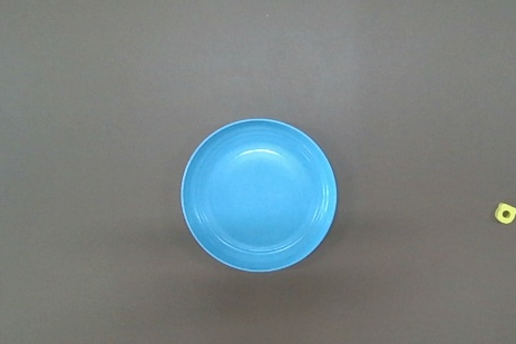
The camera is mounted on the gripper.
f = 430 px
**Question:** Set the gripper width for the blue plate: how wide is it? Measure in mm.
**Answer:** 196mm

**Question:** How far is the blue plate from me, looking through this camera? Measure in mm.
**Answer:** 569mm

